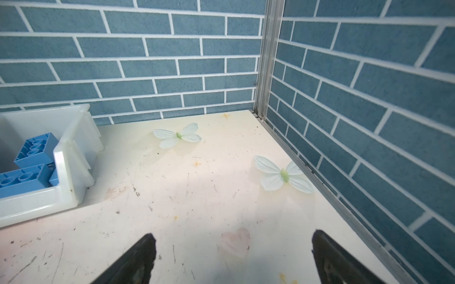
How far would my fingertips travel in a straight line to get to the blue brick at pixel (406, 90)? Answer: 28.3 centimeters.
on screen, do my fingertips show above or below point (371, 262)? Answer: Above.
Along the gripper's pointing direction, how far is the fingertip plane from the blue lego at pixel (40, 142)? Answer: 17.0 centimeters.
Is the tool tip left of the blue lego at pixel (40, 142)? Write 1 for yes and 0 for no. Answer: 0
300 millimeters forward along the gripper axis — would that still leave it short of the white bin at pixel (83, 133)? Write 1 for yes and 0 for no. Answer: 0
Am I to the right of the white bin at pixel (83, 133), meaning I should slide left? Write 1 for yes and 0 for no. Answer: 1
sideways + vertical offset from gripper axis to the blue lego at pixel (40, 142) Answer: Left 31.0 centimeters and down 2.1 centimeters.
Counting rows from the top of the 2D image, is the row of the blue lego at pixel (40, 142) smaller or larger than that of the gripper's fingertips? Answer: Smaller.
